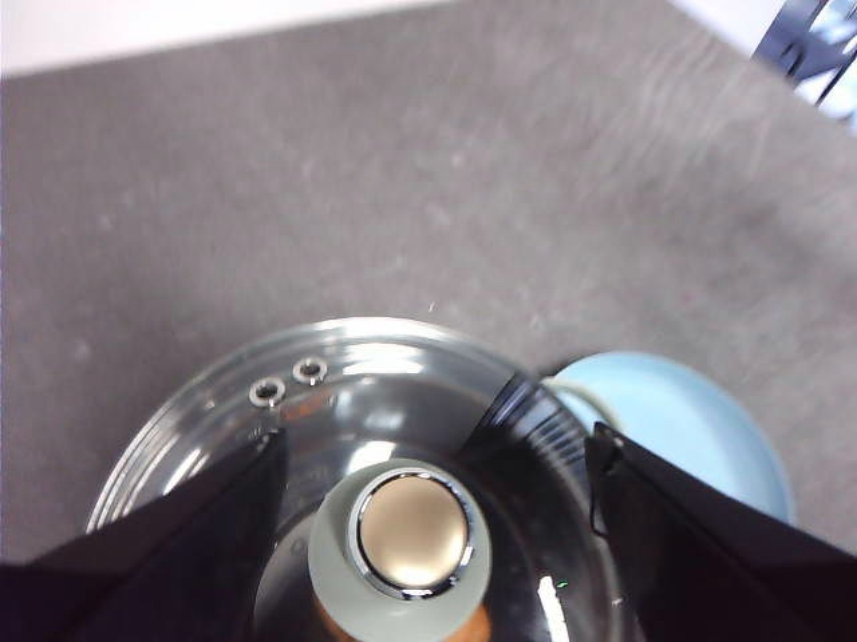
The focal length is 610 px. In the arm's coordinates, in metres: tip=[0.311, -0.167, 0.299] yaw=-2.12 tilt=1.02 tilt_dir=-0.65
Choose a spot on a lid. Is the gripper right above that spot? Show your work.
Lid: at (363, 388)
Spot straight below the gripper: (396, 567)
Error right in the picture ~ -0.016 m
Error up in the picture ~ 0.109 m
Picture right, in the arm's axes = (cos(yaw), sin(yaw)) = (cos(-2.12), sin(-2.12)) = (-0.522, -0.853)
Picture up, in the arm's axes = (-sin(yaw), cos(yaw)) = (0.853, -0.522)
Move = error right * picture right + error up * picture up = -0.016 * (-0.522, -0.853) + 0.109 * (0.853, -0.522) = (0.101, -0.043) m
Goal = tip + move = (0.311, -0.167) + (0.101, -0.043) = (0.412, -0.210) m
Distance to move = sqrt(0.101**2 + (-0.043)**2) = 0.110 m
Lined up (within 0.02 m)? 0.110 >= 0.02, so no
